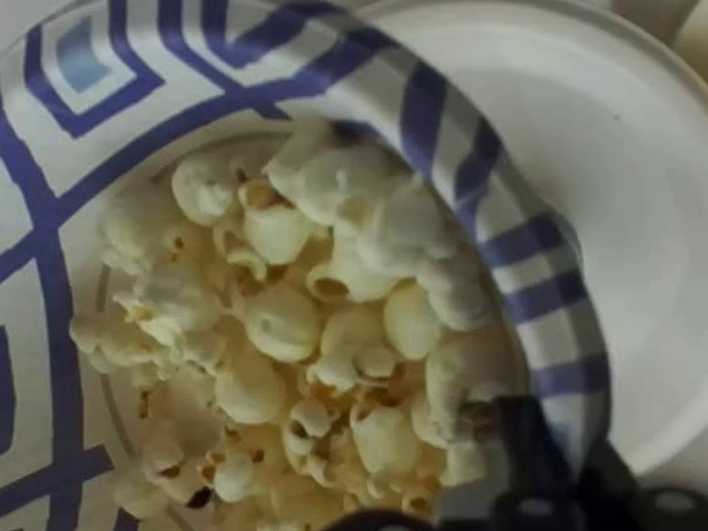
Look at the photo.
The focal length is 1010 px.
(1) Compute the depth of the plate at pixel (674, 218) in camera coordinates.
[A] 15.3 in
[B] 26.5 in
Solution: A
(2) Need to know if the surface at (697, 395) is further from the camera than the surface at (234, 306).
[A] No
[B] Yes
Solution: B
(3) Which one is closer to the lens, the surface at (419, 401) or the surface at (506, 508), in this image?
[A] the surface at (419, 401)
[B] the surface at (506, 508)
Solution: B
